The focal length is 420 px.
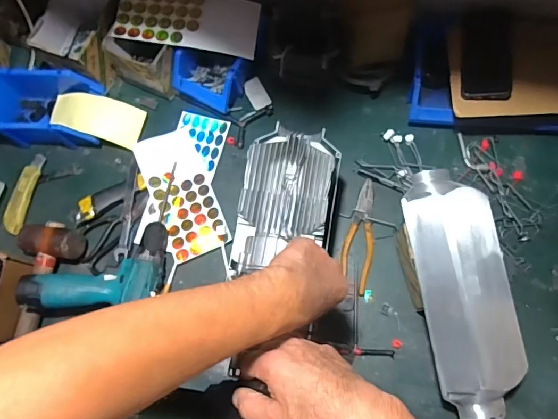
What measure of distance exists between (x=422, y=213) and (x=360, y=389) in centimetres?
33.4

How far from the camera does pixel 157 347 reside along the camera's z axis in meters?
0.285

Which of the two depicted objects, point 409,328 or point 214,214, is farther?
point 214,214

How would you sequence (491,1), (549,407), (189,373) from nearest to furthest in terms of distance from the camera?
(189,373), (549,407), (491,1)

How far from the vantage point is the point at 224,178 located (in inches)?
30.68

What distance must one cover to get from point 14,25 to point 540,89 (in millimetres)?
928

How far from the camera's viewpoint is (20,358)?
247 millimetres

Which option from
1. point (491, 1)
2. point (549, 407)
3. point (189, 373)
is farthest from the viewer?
point (491, 1)

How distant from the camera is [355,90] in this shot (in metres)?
0.791

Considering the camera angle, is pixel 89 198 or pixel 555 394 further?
pixel 89 198

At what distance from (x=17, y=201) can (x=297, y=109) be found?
1.708 feet

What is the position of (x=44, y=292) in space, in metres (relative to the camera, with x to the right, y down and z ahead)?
(-0.351, 0.127, 0.661)

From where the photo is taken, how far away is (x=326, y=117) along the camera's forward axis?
2.646ft

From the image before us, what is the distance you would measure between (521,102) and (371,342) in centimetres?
47.9

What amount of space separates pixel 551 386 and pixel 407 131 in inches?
19.76

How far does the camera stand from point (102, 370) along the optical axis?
0.257 meters

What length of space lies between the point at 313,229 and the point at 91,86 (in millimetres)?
515

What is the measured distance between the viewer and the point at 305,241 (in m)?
0.454

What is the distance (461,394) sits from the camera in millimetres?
549

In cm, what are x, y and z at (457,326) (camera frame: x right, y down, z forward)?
(24.7, 16.2, 54.8)

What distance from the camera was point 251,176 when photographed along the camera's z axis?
1.912 ft

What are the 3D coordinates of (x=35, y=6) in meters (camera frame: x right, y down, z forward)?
(-0.415, -0.347, 0.793)

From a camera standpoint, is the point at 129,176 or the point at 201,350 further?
the point at 129,176
